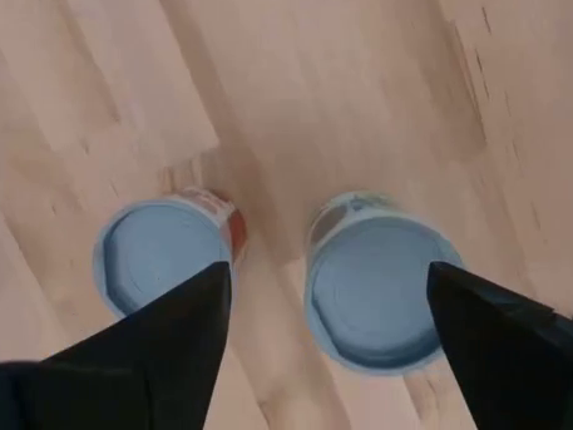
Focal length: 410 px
how far is the hand from the can near 178,233 at the finger tips
A. 154 mm B. 100 mm
B
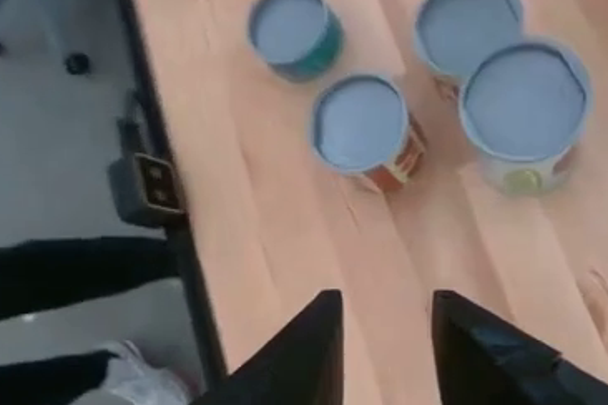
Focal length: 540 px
how far is the hand from the blue-grey-topped can near 293,24 at the finger tips
A. 139 mm B. 91 mm C. 212 mm D. 324 mm
D
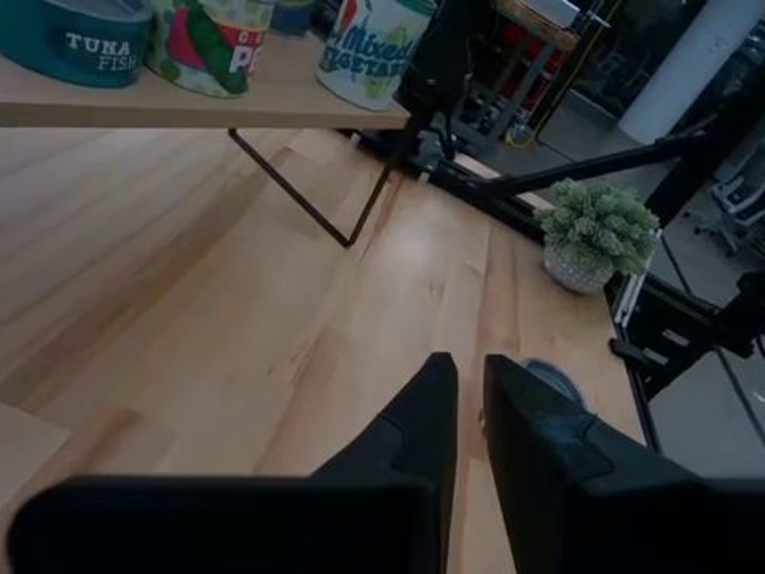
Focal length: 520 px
how far is the hand from the small blue-grey-topped can near 72,39 at the finger tips
A. 127 mm B. 245 mm C. 471 mm
B
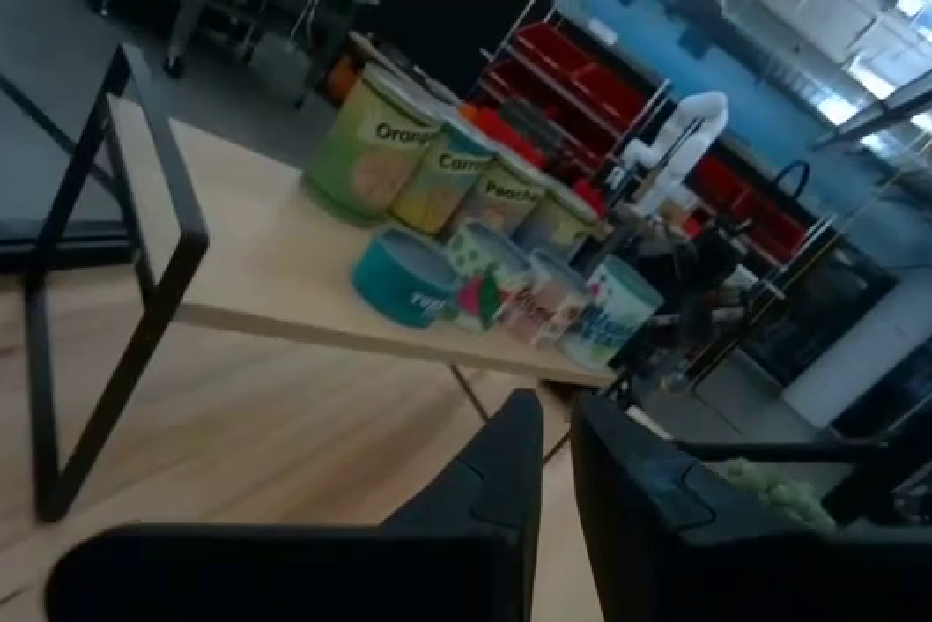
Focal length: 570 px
how far is the hand from the green can near 388,124 at the finger tips
A. 704 mm B. 334 mm
B
